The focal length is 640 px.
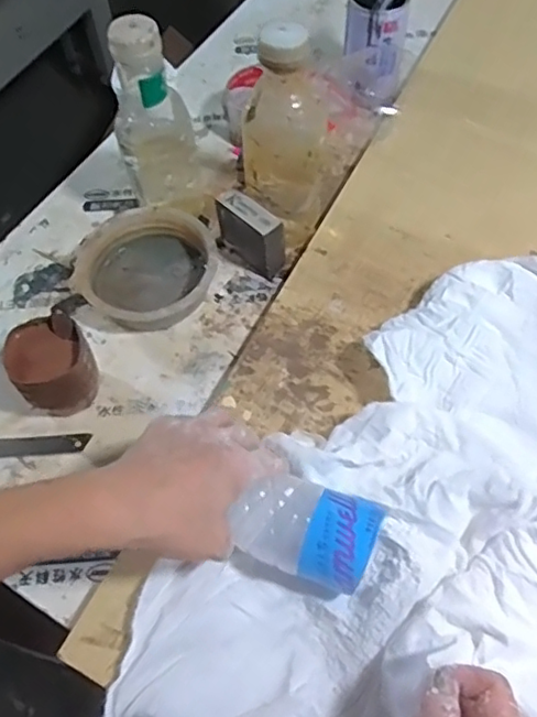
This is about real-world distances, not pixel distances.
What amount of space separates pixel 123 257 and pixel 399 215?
0.923 feet

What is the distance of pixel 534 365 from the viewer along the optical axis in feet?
1.740

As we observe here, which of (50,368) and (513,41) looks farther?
(513,41)

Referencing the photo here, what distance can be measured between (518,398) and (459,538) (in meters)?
0.125

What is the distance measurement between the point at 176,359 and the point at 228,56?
1.404 feet

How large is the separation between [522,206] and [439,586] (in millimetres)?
398

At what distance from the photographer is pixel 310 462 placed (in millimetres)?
479

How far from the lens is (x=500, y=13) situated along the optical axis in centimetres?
80.7

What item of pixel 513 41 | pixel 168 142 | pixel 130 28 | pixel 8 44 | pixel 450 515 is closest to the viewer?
pixel 450 515

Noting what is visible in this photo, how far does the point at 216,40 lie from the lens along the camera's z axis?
808mm

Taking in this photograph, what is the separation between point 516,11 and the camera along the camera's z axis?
81.2cm

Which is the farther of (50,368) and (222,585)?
(50,368)

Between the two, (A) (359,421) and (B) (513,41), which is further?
(B) (513,41)

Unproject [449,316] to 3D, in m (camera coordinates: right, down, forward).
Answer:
(0.155, -0.036, 0.548)

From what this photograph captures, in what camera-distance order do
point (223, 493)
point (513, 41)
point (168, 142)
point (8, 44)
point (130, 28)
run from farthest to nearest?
1. point (8, 44)
2. point (513, 41)
3. point (168, 142)
4. point (130, 28)
5. point (223, 493)

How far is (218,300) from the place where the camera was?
2.038 ft

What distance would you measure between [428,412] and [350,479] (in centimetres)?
8.0

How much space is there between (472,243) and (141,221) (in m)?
0.329

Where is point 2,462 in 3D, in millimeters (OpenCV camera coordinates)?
(-229, 89, 558)

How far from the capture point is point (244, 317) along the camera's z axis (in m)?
0.611

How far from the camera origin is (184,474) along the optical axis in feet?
1.279

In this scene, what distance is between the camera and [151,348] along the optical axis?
23.71 inches

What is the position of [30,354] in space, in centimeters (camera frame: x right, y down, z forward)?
(-19.6, -0.4, 53.2)
